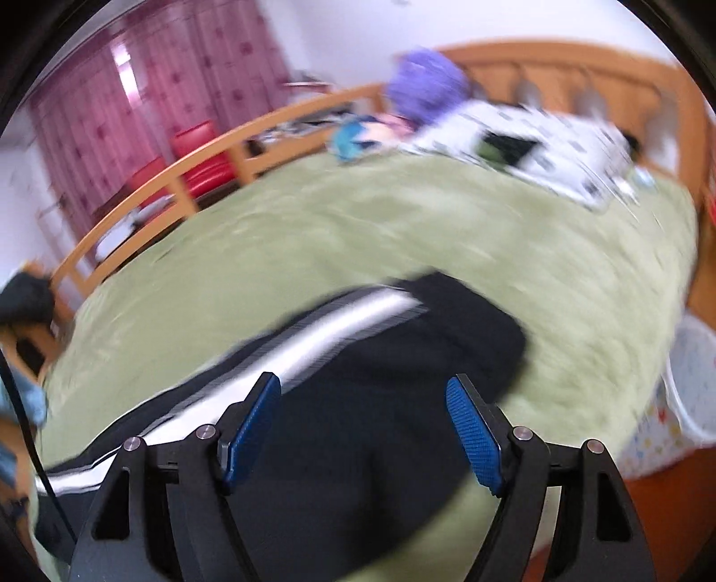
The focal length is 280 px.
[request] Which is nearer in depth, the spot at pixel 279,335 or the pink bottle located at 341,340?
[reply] not in this picture
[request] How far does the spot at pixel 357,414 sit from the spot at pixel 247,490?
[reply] ~12.4 cm
